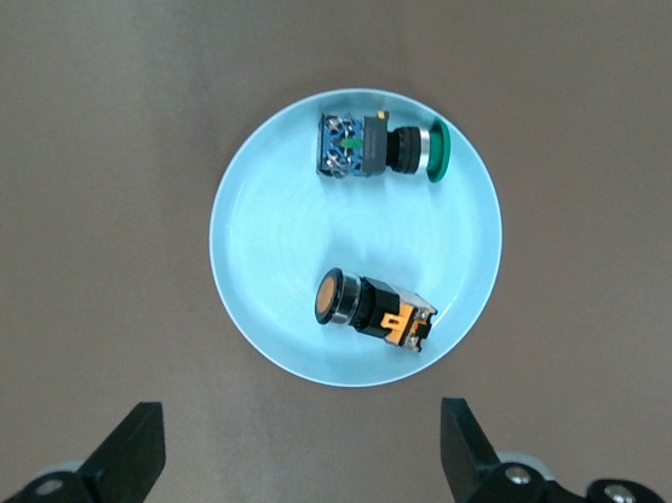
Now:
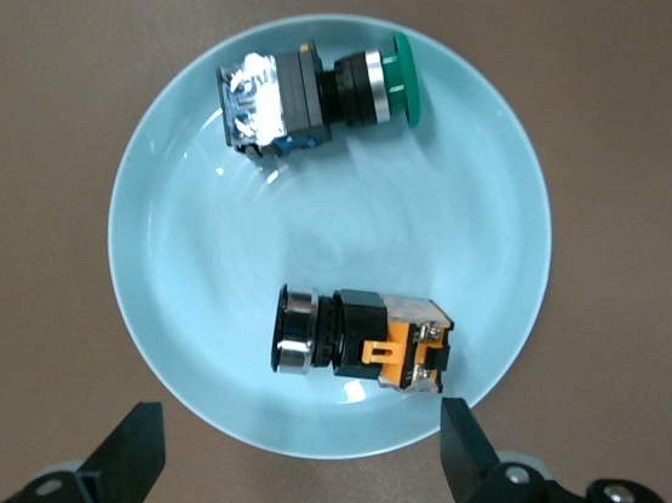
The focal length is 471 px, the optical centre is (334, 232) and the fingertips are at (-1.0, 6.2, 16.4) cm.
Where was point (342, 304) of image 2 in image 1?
[374, 288]
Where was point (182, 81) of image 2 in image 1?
[288, 112]
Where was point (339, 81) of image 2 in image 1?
[401, 145]
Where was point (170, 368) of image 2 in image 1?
[235, 309]
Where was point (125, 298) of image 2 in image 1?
[215, 257]
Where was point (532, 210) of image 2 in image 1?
[489, 250]
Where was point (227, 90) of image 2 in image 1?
[326, 130]
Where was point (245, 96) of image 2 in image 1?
[337, 137]
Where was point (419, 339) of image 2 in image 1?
[416, 317]
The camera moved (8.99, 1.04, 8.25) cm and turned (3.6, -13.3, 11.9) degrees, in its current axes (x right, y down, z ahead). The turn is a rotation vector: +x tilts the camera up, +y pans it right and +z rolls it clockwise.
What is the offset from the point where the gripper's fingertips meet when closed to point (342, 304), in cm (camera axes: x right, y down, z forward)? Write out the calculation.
Same point in image 1: (374, 288)
Lens distortion: small
Without the rotation = (374, 288) rotated by (-3.6, 13.3, -11.9) degrees = (503, 300)
Shift in x = 503 - 342 = 161 px
Pixels from centre = 503 - 334 = 169 px
Depth = (focal length * move right - pixels from centre * move ahead) / shift = (471 * 8.99 - 169 * 8.25) / 161 = (4234.29 - 1394.25) / 161 = 2840.04 / 161 = 17.6 cm
Right of the camera = (x - centre x) * depth / focal length = (342 - 334) * 17.6 / 471 = 0.3 cm
Down from the camera = (y - centre y) * depth / focal length = (304 - 232) * 17.6 / 471 = 2.7 cm
Offset = (right, down, depth) - fingertips = (0.3, 2.7, 17.6) - (-1.0, 6.2, 16.4) = (1.3, -3.5, 1.2) cm
Between the fingers? no
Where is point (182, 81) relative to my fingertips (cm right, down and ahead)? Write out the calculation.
Same point in image 1: (288, 112)
Lens distortion: small
Without the rotation = (288, 112) rotated by (-3.6, 13.3, -11.9) degrees = (376, 144)
Shift in x = 376 - 182 = 194 px
Pixels from centre = 376 - 334 = 42 px
Depth = (focal length * move right - pixels from centre * move ahead) / shift = (471 * 8.99 - 42 * 8.25) / 194 = (4234.29 - 346.5) / 194 = 3887.79 / 194 = 20.0 cm
Right of the camera = (x - centre x) * depth / focal length = (182 - 334) * 20.0 / 471 = -6.5 cm
Down from the camera = (y - centre y) * depth / focal length = (81 - 232) * 20.0 / 471 = -6.4 cm
Offset = (right, down, depth) - fingertips = (-6.5, -6.4, 20.0) - (-1.0, 6.2, 16.4) = (-5.5, -12.6, 3.6) cm
Between the fingers? no
